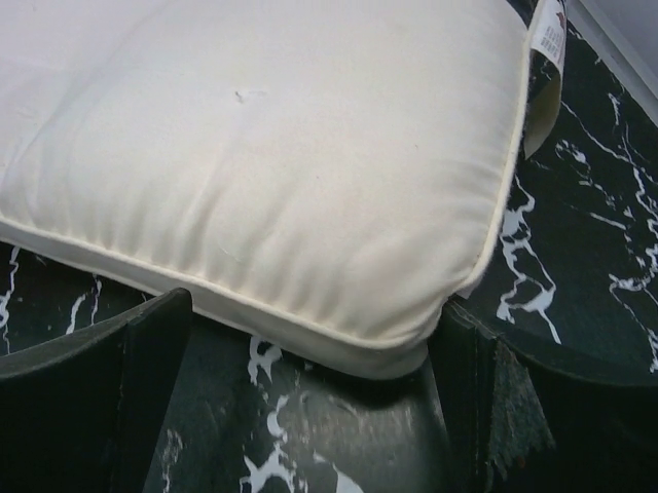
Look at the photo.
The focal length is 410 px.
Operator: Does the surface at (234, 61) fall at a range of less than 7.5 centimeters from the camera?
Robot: Nope
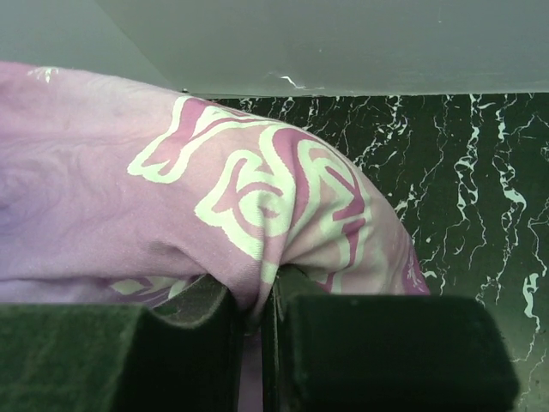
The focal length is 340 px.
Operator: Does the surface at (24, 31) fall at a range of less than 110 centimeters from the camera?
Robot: Yep
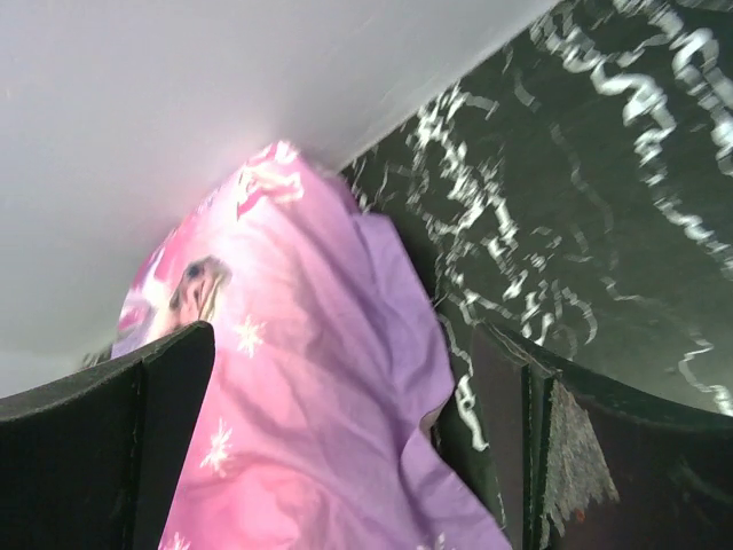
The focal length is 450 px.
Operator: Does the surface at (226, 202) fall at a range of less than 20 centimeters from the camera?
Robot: Nope
